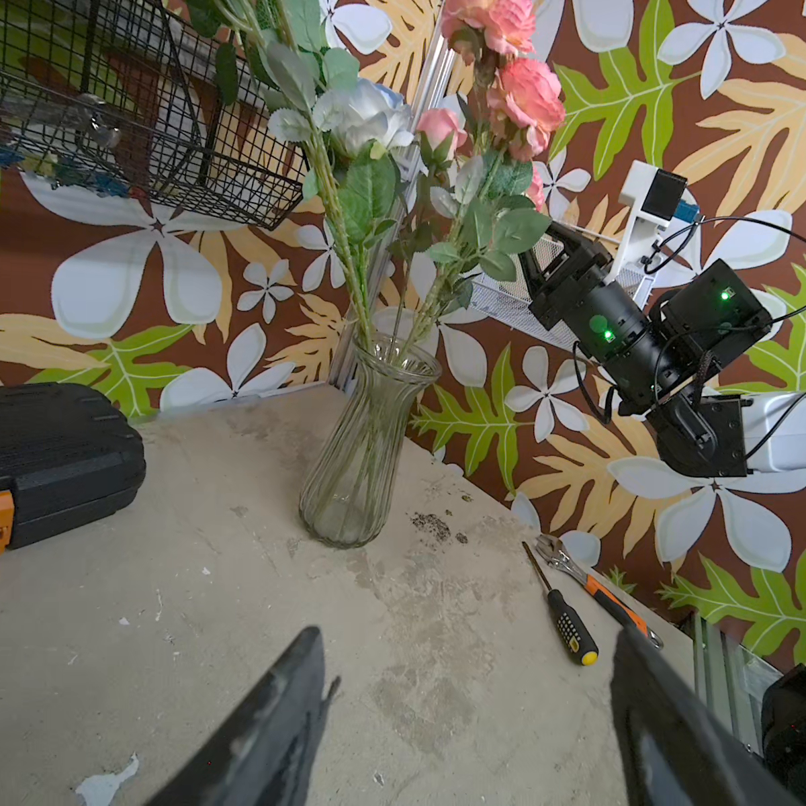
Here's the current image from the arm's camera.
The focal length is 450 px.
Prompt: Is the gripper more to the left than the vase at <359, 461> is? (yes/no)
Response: no

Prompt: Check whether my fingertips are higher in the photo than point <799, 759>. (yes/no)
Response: yes

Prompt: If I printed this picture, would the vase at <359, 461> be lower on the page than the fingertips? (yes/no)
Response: no

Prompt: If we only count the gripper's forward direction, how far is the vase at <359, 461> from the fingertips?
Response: 350 mm

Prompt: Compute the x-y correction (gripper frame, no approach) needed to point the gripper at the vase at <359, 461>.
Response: left: 121 mm and down: 192 mm

